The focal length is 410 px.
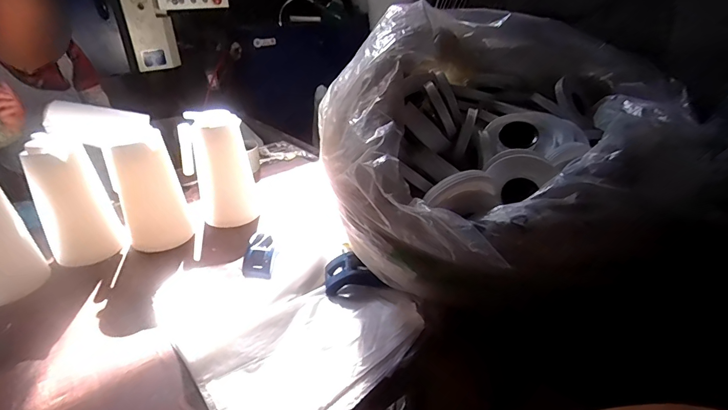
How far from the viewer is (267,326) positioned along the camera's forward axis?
24.45 inches

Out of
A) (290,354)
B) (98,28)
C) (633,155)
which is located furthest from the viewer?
(98,28)

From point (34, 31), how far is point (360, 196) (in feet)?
4.153

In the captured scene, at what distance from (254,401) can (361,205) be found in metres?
0.298

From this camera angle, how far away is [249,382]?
0.554 meters

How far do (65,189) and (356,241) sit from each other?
0.583 metres

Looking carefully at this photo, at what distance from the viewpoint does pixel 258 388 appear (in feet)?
1.800

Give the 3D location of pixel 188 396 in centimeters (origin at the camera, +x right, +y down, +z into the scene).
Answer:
(-23.4, 25.6, 54.6)

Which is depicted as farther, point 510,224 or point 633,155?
point 633,155

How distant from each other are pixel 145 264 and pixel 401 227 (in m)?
0.559

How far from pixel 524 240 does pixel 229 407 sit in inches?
17.30

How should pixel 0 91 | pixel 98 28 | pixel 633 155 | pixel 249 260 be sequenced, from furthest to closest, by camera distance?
pixel 98 28 > pixel 0 91 > pixel 249 260 > pixel 633 155

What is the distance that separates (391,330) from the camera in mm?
625

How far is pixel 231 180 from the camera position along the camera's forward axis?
0.926m

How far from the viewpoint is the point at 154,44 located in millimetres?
2063

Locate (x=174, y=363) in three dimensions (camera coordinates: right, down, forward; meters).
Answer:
(-0.271, 0.225, 0.583)

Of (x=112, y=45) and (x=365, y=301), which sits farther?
(x=112, y=45)

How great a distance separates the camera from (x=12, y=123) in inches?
41.98

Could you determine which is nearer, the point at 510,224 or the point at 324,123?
the point at 510,224

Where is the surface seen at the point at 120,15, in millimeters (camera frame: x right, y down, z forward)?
(-1134, -881, 1898)

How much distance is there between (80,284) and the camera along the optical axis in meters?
0.790

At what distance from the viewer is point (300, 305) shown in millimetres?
684

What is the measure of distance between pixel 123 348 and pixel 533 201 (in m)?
0.651
